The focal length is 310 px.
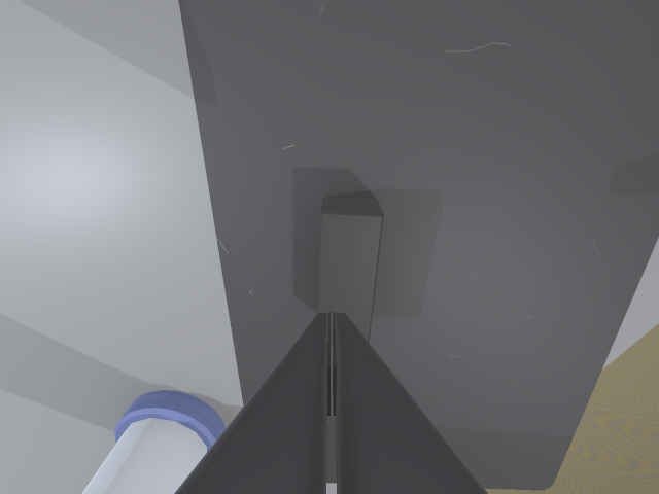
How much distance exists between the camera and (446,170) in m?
0.189

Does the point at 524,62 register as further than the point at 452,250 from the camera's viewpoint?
No

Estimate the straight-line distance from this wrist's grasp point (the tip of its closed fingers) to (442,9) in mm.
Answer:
170

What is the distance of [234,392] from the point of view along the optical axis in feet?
0.879

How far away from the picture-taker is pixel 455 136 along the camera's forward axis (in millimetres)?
181

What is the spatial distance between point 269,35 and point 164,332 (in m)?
0.220

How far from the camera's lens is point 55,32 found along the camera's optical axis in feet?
0.555

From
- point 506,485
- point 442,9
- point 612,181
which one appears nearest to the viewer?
point 442,9

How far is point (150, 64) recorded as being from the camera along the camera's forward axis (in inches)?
6.83

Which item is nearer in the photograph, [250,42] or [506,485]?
[250,42]

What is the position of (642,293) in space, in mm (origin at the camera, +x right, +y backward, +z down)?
(217, -217, 32)

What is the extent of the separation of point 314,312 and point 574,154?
0.191 m

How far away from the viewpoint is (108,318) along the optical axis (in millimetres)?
242

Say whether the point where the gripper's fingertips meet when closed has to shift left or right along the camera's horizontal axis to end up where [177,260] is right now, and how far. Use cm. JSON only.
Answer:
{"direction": "left", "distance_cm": 10.8}

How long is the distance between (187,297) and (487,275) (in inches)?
8.47

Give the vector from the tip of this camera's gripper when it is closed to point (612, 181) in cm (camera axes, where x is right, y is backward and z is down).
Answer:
(16.9, -9.7, -6.4)

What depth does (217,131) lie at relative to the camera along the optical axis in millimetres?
185

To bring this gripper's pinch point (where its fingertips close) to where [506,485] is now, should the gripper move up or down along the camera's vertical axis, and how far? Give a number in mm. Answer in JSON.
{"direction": "down", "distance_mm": 204}

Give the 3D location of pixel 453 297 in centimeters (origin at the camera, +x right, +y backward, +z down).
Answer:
(8.8, -22.3, 3.6)

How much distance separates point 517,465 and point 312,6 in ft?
1.296

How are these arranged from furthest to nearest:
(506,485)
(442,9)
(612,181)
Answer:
1. (506,485)
2. (612,181)
3. (442,9)

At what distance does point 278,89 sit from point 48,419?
0.358m

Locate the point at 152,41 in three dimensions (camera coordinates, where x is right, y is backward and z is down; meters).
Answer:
(-0.095, -0.169, -0.111)

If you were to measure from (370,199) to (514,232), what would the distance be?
9.6 centimetres

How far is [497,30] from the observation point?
0.528ft

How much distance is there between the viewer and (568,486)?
1491mm
